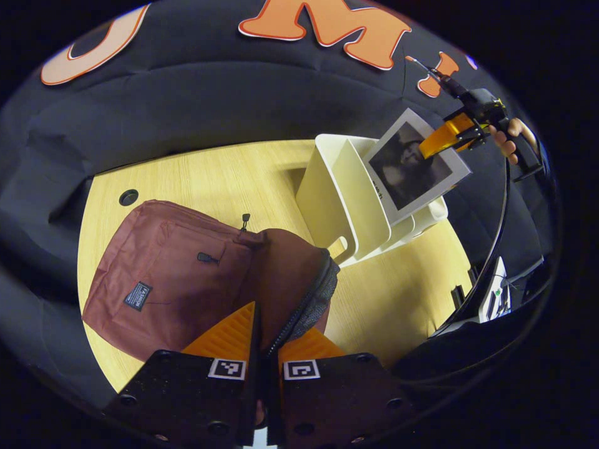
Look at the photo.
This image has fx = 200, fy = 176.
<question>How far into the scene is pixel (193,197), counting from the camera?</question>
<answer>414 mm</answer>
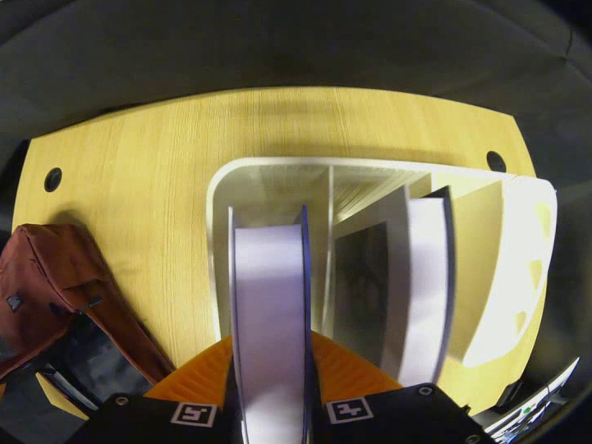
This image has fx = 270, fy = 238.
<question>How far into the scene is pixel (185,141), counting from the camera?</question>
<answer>369 mm</answer>
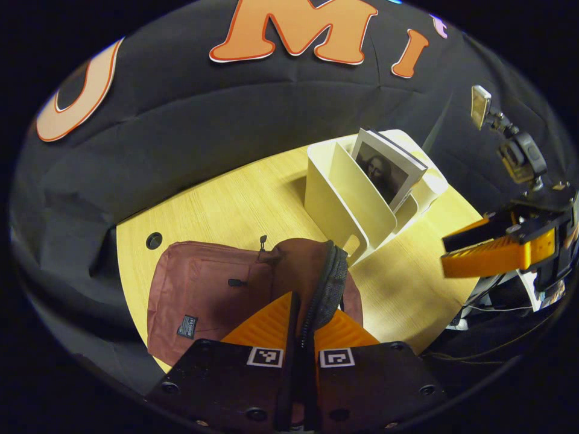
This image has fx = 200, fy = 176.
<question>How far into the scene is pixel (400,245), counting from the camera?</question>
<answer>442 mm</answer>
